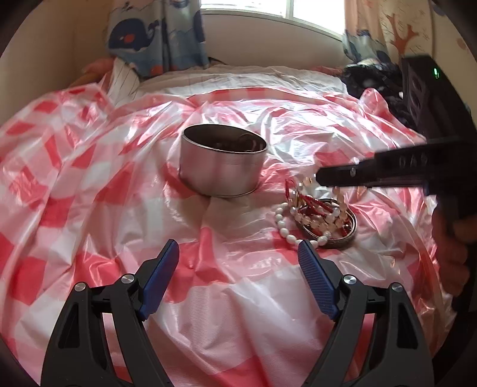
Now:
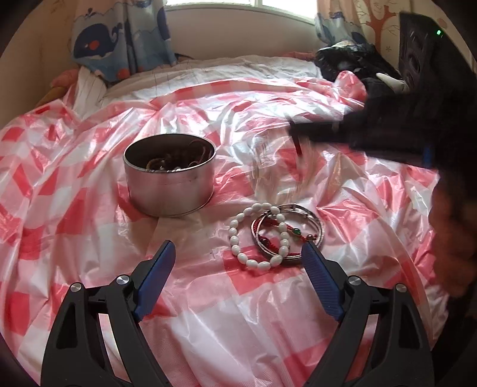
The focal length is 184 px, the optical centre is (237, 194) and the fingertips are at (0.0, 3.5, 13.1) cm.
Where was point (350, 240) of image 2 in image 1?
[379, 230]
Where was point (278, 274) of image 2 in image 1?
[323, 253]
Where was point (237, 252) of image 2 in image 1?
[286, 233]
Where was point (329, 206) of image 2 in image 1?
[359, 203]
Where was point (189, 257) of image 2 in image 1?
[240, 234]
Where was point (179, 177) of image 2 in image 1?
[239, 159]
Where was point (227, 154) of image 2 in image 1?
[269, 152]
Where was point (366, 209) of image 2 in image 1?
[390, 208]
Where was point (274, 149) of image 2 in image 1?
[311, 151]
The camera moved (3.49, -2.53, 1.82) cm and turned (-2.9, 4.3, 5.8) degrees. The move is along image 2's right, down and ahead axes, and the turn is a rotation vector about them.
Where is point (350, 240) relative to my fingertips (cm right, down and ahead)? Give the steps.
Match in image 1: (379, 230)
Lens distortion: too large to triangulate
Estimated depth ≈ 12.8 cm
Right of the camera ≈ 9.4 cm
Down from the camera ≈ 3.9 cm
From the fingertips = (right, down, depth) - fingertips = (9.4, 3.9, 12.8) - (0.0, 3.5, 13.1) = (9.4, 0.4, -0.3) cm
Is that point where the fingertips would close? no
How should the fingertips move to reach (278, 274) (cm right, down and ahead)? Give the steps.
Match in image 1: (323, 253)
Lens distortion: large, but it mostly cancels out here
Corrected for the turn = (323, 253) rotated by (2.9, -4.3, -5.8) degrees = (310, 233)
Disparity in y = 233 - 274 = -41 px
Pixels from centre = 233 - 194 = 39 px
Depth = (focal length · move down - pixels from centre · move ahead) / disparity = (184 · (-2.53) - 39 · 1.82) / (-41) = (-465.52 - 70.98) / (-41) = -536.5 / (-41) = 13.1 cm
Right of the camera ≈ 3.2 cm
Down from the camera ≈ 6.3 cm
From the fingertips = (right, down, depth) - fingertips = (3.2, 6.3, 13.1) - (0.0, 3.5, 13.1) = (3.2, 2.8, 0.0) cm
Is that point where the fingertips would close? no
